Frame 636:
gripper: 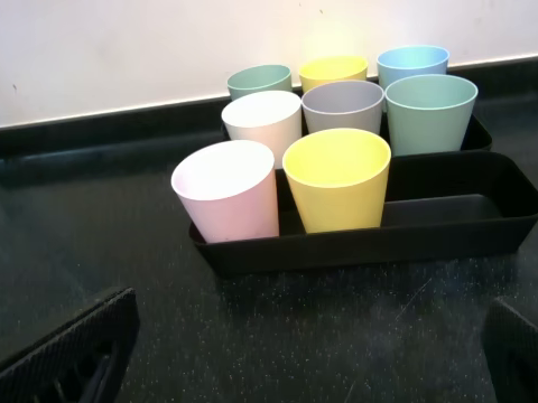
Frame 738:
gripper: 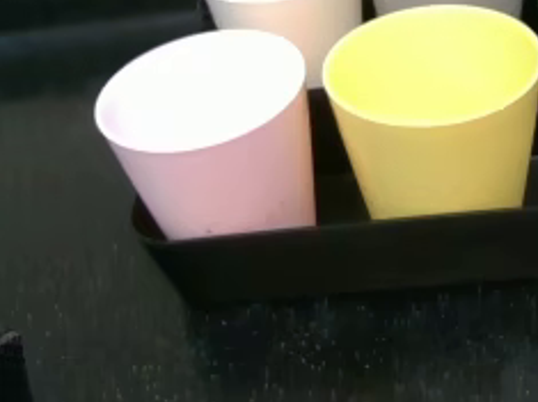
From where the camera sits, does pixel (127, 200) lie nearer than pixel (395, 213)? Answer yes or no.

No.

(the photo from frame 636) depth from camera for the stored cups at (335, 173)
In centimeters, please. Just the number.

32.2

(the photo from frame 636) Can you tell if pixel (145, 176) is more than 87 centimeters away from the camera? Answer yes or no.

No.

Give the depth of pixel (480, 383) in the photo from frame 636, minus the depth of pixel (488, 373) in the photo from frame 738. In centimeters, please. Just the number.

-5.7

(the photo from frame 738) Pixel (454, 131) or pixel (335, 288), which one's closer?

pixel (454, 131)

